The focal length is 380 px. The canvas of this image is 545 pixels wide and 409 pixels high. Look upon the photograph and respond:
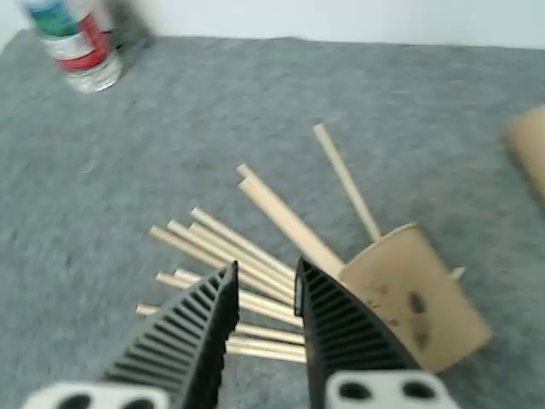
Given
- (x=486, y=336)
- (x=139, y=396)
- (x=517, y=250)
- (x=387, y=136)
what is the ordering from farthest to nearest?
(x=387, y=136) → (x=517, y=250) → (x=486, y=336) → (x=139, y=396)

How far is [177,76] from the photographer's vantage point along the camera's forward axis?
450 mm

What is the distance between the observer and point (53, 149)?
41.9 centimetres

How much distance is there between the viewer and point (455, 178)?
1.165 feet

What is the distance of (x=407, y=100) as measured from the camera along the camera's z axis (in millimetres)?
401

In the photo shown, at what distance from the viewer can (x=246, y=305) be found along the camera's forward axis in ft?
1.05

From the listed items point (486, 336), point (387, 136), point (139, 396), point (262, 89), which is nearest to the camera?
point (139, 396)

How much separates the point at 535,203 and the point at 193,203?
1.009 feet

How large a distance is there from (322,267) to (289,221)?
51 millimetres

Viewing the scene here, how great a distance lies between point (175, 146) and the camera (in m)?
0.40

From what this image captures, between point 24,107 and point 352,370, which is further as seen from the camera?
point 24,107

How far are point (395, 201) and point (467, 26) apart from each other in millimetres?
227

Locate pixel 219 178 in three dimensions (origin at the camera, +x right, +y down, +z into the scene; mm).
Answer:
(-52, -26, 381)

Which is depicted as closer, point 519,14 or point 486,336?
point 486,336

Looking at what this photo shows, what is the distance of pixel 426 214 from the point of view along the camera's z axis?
0.34m

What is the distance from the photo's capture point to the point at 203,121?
16.35 inches

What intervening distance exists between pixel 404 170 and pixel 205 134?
0.20 metres

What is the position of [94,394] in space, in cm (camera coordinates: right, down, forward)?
(-3.3, 3.5, 7.1)

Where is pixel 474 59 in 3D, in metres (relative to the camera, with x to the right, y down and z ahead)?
(0.220, -0.157, 0.418)

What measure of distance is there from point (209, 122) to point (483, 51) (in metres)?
0.31

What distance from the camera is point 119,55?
1.552 feet

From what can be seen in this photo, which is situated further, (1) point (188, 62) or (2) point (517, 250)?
(1) point (188, 62)

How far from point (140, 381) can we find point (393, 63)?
1.406ft
